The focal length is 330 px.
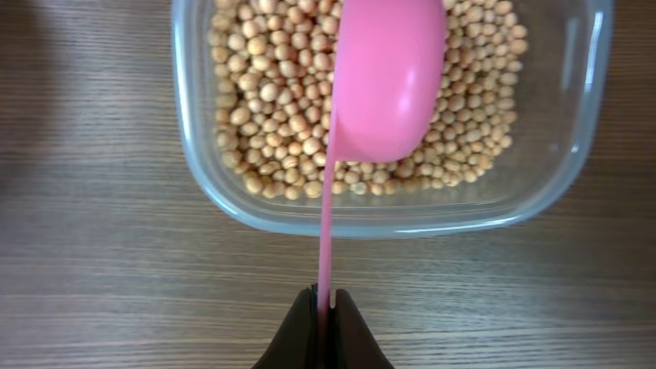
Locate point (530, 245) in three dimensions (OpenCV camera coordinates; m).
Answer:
(0.137, 0.041, 0.220)

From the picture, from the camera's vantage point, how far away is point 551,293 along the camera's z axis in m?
0.229

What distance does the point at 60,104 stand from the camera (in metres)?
0.182

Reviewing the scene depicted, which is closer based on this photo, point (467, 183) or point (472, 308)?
point (467, 183)

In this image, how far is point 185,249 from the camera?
0.204 meters

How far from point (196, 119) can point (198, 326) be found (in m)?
0.154

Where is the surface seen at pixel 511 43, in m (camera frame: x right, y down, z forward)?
(0.086, -0.065, 0.152)

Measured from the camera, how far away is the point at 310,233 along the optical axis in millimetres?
136

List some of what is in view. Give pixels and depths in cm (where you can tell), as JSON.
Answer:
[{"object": "pink scoop", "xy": [387, 77], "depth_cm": 10.7}, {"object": "clear tub", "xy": [388, 220]}]

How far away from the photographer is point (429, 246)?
8.46 inches

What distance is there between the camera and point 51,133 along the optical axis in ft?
0.608

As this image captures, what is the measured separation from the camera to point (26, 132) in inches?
7.25

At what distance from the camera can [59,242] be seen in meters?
0.198

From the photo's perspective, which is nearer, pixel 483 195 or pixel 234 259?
pixel 483 195

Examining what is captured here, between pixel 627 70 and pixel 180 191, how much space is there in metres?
0.280

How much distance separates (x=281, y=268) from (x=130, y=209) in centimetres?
9.7

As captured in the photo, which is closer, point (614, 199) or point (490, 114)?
point (490, 114)
